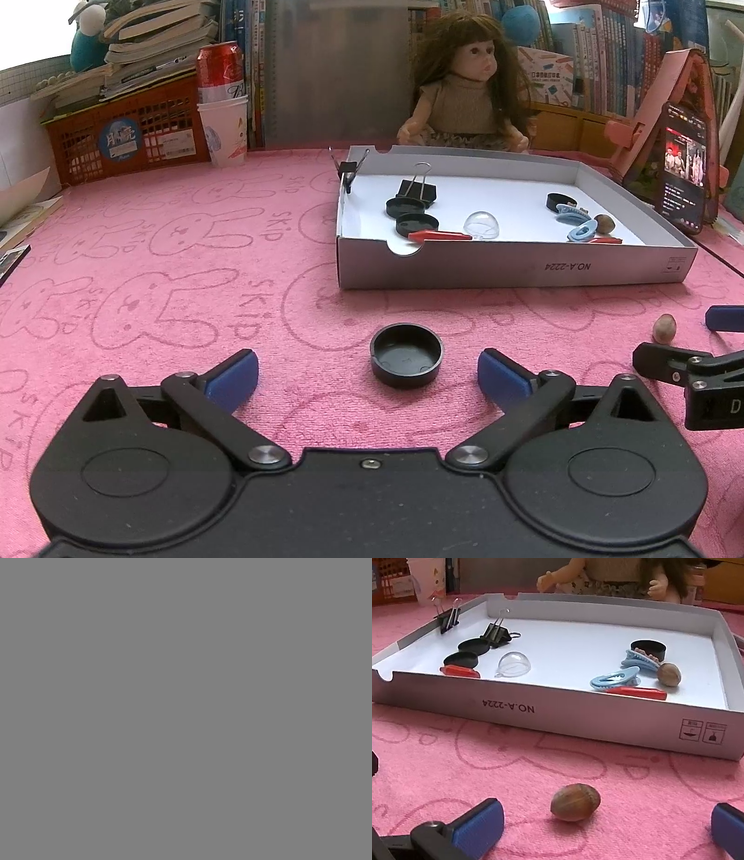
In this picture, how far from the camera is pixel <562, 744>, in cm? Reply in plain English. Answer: Pixel <562, 744> appears at a camera distance of 20.4cm.
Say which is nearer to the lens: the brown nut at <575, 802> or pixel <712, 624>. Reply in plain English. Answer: Looking at the brown nut at <575, 802> and pixel <712, 624>, what sits nearer the lens is the brown nut at <575, 802>.
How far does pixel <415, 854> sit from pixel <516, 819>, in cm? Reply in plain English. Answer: Between pixel <516, 819> and pixel <415, 854>, the distance is 7.9cm.
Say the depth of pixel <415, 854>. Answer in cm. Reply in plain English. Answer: Pixel <415, 854> has a depth from the camera of 8.2cm.
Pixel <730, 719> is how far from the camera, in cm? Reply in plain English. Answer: The distance from the camera to pixel <730, 719> is 16.4cm.
